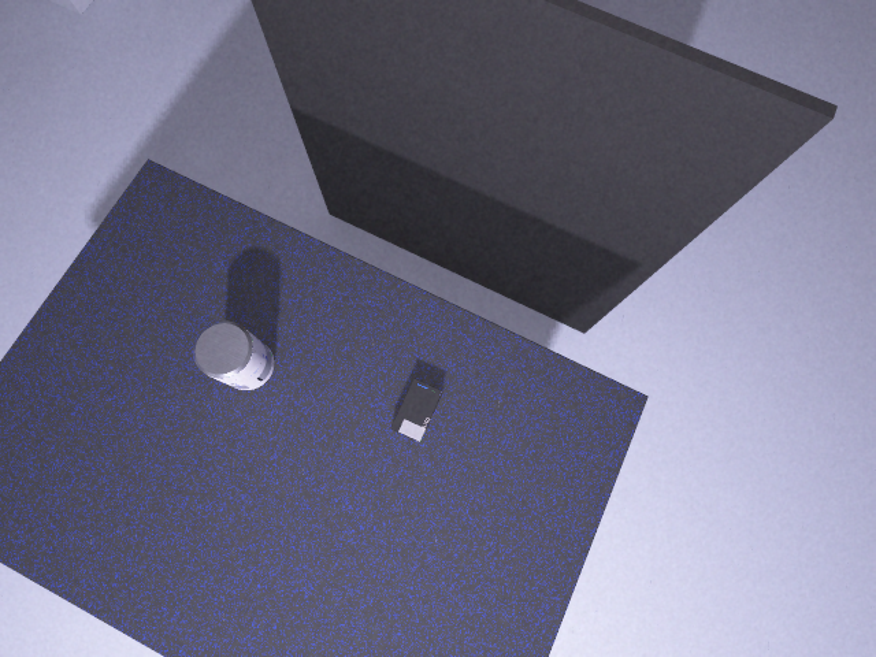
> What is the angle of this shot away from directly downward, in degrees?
15°.
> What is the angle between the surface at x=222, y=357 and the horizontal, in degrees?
0°.
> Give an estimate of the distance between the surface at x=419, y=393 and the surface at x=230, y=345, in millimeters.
256 mm.
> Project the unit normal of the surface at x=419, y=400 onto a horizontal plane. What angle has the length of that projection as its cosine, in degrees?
90°.
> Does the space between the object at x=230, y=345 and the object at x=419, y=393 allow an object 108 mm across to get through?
Yes.
